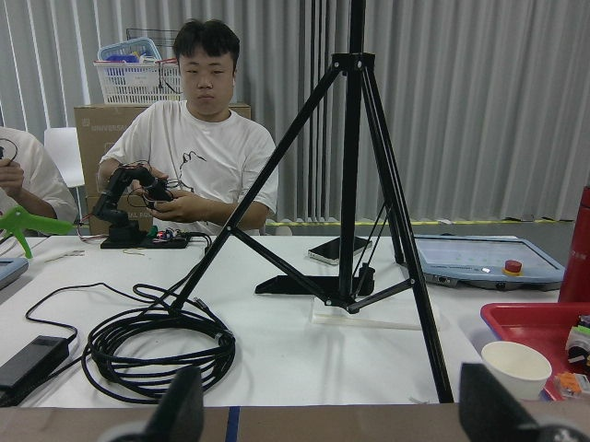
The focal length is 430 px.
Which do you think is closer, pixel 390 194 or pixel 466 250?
pixel 390 194

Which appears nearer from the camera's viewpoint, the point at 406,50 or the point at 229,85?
the point at 229,85

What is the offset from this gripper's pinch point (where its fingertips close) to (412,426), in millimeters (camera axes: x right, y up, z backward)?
(96, -135, -241)

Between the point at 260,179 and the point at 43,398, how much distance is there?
40.5 centimetres

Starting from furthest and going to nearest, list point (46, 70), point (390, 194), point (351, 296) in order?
point (46, 70) → point (351, 296) → point (390, 194)

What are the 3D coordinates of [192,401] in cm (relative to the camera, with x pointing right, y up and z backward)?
(-3.2, -5.5, -13.1)

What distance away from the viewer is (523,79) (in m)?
3.228

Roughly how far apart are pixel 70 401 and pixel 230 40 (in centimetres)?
105.7

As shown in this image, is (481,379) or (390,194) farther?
(390,194)

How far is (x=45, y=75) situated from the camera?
10.018ft

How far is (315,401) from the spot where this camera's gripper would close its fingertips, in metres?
0.418

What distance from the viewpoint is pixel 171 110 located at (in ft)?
4.739

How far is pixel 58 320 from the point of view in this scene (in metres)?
0.708

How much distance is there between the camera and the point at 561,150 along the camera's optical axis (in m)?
3.395

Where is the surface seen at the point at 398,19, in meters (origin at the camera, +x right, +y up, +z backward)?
(0.733, 1.452, -3.086)

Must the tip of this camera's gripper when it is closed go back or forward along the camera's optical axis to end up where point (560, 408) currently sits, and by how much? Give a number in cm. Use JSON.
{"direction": "forward", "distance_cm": 26.1}

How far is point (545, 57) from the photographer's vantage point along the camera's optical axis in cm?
319.2

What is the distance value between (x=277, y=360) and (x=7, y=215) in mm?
678

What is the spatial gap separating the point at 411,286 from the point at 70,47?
3.313 meters

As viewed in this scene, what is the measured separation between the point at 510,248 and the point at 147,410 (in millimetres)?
826

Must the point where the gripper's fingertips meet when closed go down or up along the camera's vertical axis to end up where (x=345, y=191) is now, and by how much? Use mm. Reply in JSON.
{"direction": "up", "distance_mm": 101}

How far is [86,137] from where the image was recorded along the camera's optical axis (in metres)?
2.302

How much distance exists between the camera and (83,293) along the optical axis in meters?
0.798

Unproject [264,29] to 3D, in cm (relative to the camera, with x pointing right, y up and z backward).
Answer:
(-23.3, 136.1, -305.0)

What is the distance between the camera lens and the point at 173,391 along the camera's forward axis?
0.416 feet

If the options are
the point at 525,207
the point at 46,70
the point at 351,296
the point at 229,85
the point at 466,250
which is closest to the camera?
the point at 351,296

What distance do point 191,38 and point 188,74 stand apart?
0.103 meters
